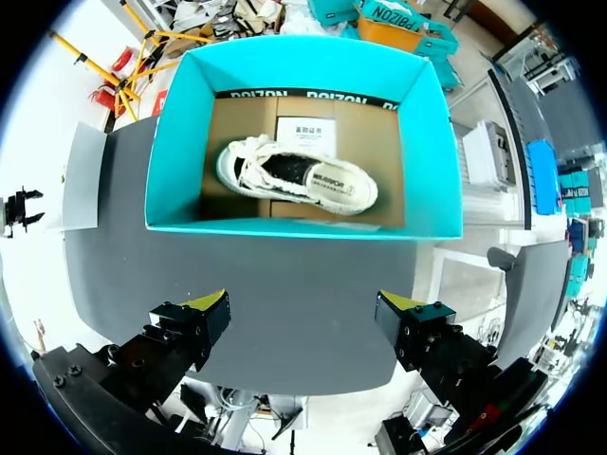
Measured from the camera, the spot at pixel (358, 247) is 13.7 in away.
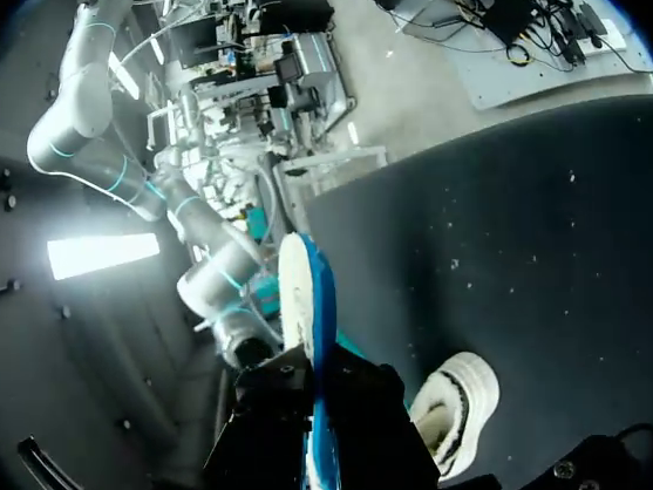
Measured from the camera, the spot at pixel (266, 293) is 78.5 in away.
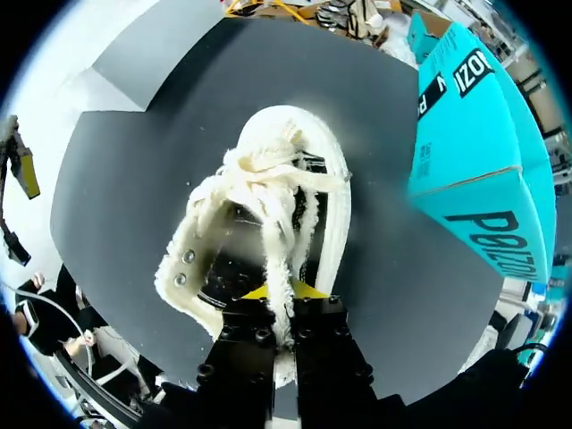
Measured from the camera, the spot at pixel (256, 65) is 8.3 in away.
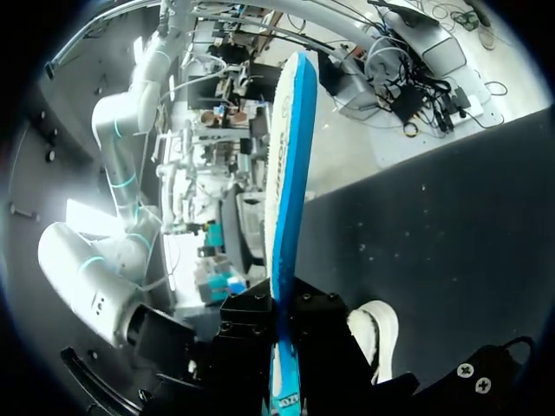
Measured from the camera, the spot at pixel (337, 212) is 13.1 in away.
